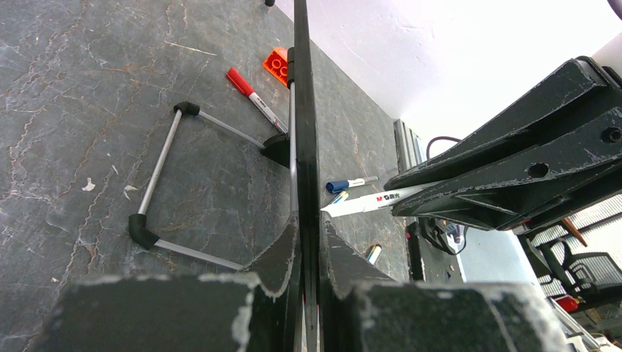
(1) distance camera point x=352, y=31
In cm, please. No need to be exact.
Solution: Maybe 71 centimetres.
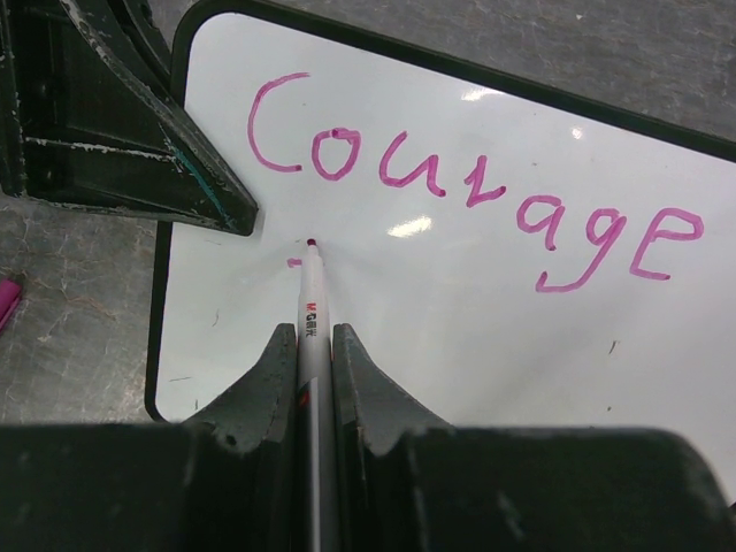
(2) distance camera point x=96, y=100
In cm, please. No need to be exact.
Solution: Maybe 16 centimetres.
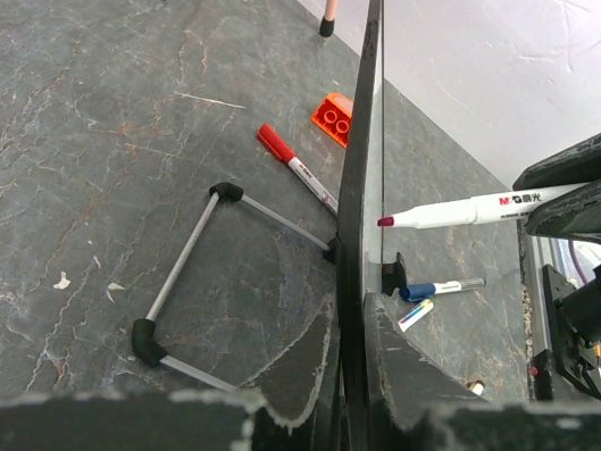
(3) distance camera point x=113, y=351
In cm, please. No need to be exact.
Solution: Maybe 25 centimetres.
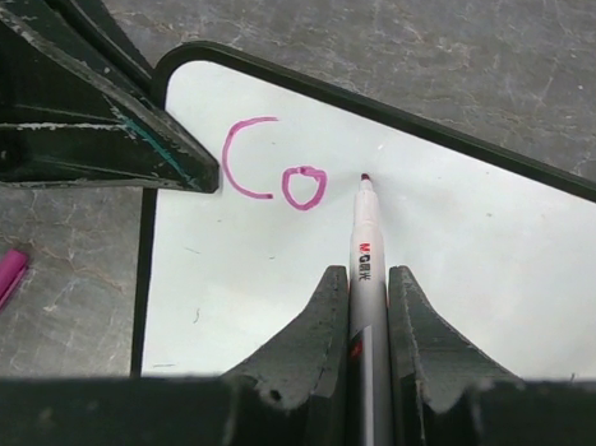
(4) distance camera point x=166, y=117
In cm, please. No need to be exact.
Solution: Maybe 20 centimetres.
